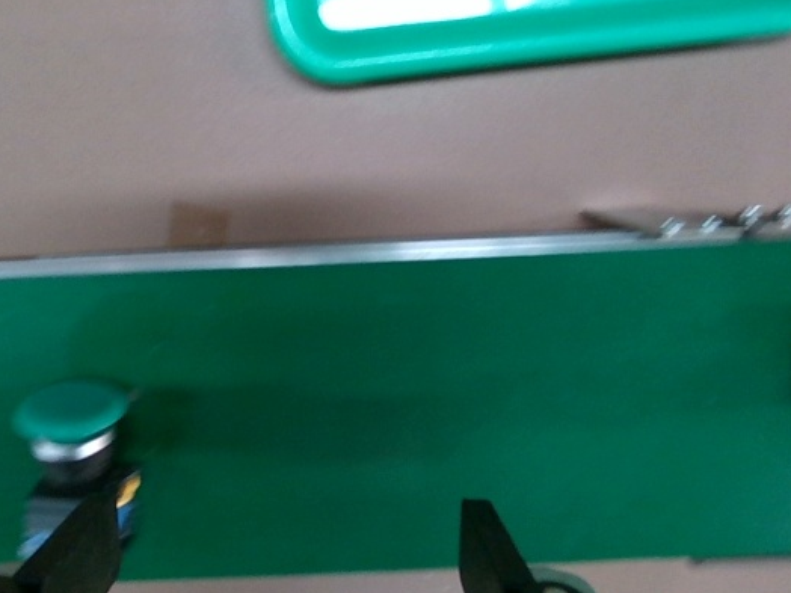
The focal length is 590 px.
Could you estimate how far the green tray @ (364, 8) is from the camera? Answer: Approximately 25.9 cm.
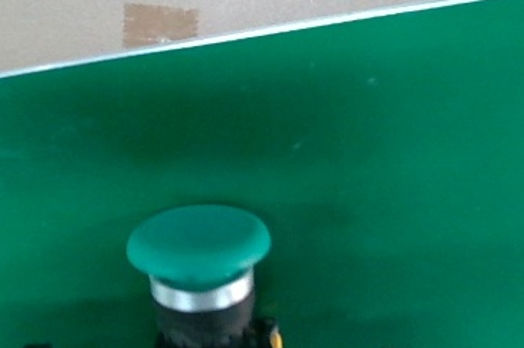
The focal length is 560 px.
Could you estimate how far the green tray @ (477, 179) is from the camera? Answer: Approximately 16.4 cm.
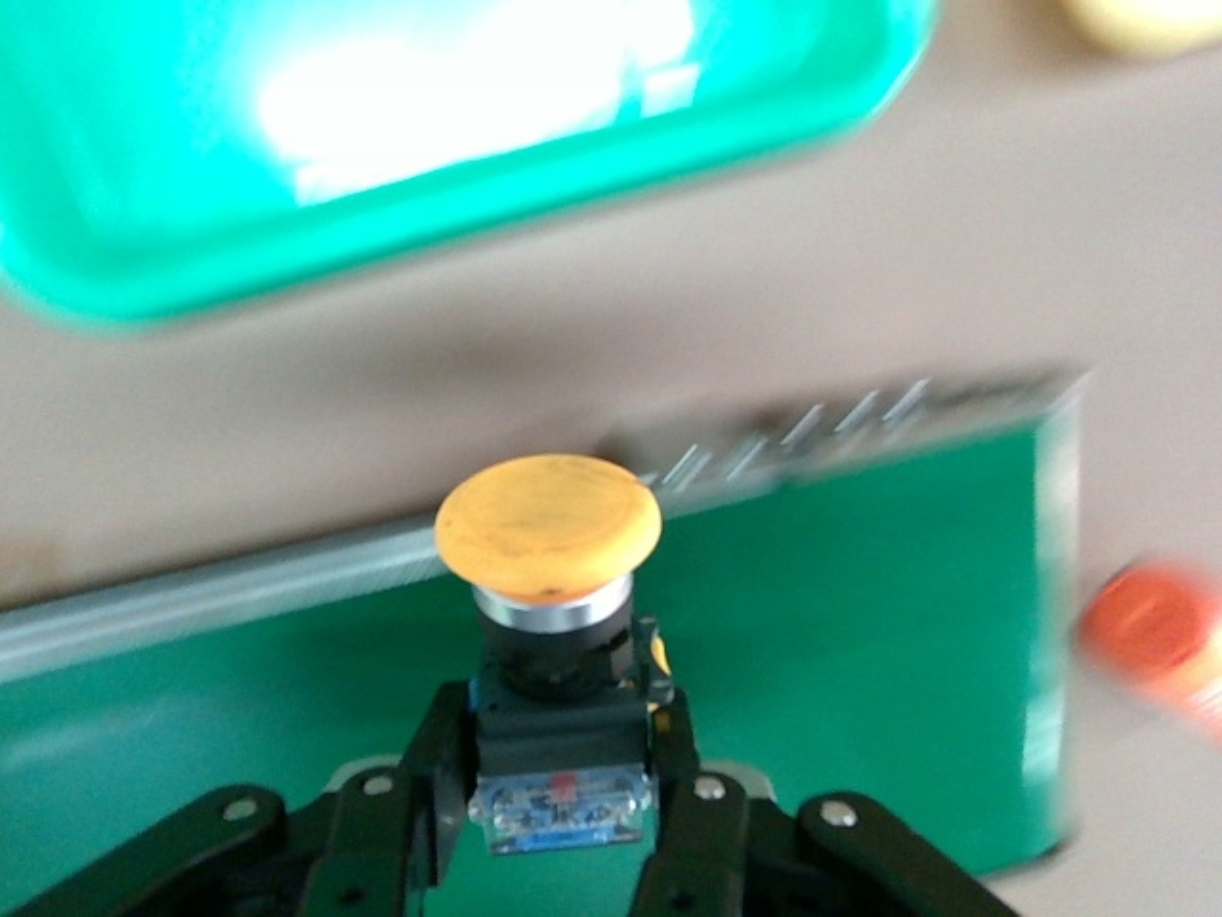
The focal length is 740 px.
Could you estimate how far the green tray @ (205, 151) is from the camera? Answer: Approximately 20.2 cm.
